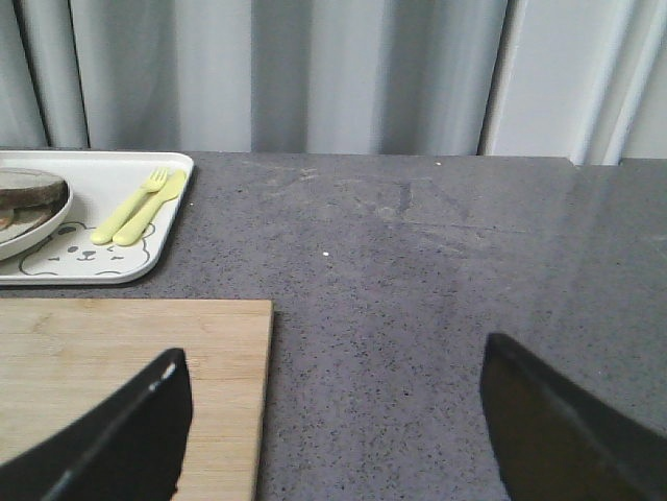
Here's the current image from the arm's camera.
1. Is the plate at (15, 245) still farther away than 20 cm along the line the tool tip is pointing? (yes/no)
yes
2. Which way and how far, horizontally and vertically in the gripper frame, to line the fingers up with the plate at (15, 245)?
Move the gripper 28.5 cm to the left and 9.6 cm down.
